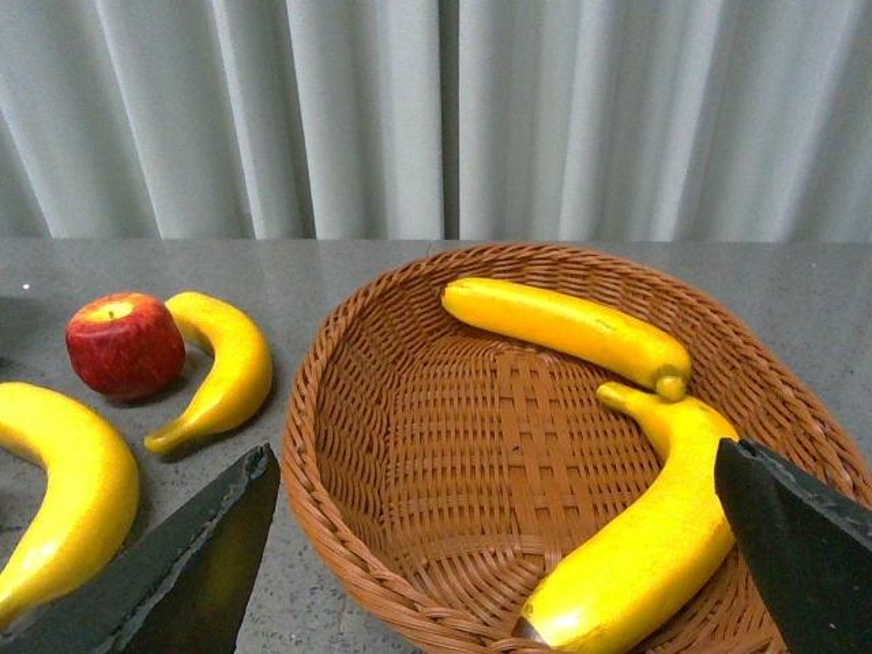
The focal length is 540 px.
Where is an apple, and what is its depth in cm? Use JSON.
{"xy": [126, 346], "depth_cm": 34.8}
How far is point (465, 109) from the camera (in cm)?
57.8
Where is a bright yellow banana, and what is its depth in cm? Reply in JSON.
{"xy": [232, 394], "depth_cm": 34.1}
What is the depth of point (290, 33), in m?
0.552
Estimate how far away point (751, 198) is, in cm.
62.3
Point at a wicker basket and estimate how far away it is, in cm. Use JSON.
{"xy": [455, 457], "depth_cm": 31.4}
